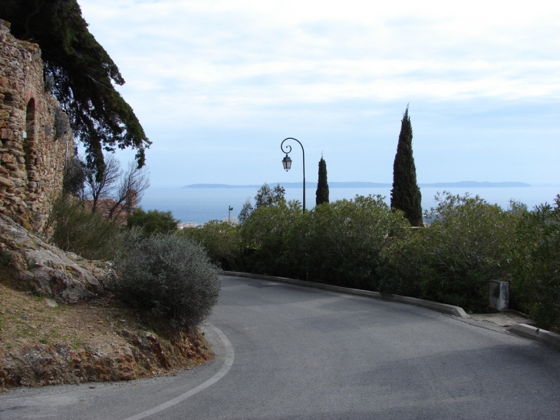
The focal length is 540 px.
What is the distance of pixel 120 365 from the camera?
6.97 m

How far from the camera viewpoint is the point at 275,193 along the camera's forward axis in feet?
174

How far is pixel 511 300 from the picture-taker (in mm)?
12977

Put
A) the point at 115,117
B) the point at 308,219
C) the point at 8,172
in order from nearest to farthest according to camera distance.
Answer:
the point at 8,172 → the point at 308,219 → the point at 115,117

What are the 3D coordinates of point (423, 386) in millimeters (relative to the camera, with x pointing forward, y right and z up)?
(6668, 1785, -2190)

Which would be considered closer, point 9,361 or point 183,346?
point 9,361

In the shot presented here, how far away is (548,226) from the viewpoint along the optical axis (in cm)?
830

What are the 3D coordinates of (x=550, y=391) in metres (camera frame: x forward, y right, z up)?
(6.42, 3.23, -2.16)

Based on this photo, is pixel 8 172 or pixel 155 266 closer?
pixel 155 266

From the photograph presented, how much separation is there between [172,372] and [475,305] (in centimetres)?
819

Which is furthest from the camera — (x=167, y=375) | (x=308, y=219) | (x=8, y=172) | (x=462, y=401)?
(x=308, y=219)

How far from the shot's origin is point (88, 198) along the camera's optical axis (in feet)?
106

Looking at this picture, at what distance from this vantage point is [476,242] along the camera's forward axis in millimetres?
13172

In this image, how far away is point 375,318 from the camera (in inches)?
471

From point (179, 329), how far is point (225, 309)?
5.62m

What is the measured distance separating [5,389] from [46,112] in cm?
931

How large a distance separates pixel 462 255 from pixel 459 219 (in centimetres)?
110

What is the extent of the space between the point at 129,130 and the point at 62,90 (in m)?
3.67

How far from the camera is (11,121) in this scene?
10.3 metres

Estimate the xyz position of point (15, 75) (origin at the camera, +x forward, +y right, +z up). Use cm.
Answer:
(1065, -524, 266)

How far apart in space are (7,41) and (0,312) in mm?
6156

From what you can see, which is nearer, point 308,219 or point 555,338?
point 555,338

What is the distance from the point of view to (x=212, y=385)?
694cm
